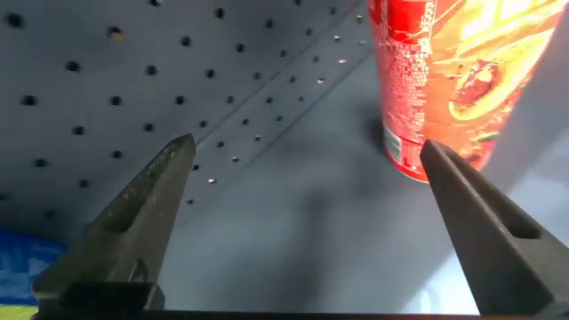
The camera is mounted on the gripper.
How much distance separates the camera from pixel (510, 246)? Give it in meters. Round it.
0.08 m

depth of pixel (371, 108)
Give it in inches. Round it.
10 in

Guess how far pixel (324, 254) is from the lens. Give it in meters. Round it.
0.20 m

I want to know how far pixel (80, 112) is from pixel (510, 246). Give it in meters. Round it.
0.19 m

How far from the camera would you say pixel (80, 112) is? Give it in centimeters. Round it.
15 cm

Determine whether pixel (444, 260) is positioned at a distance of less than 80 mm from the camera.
nope

